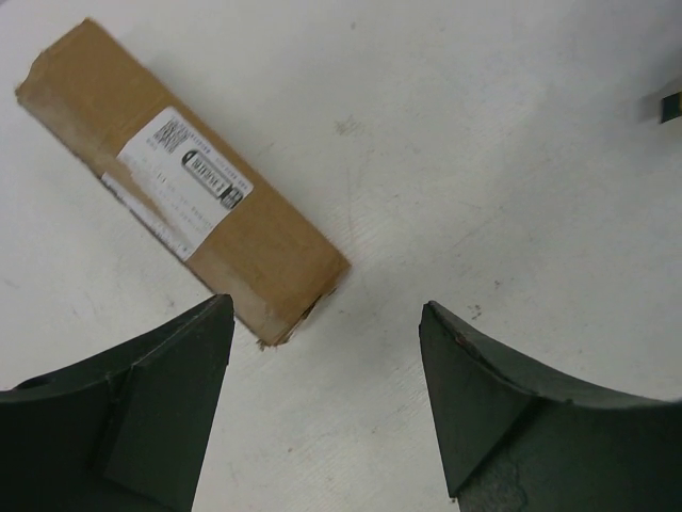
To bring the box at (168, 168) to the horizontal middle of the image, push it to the right.
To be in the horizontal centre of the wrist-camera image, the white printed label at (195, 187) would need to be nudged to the right.
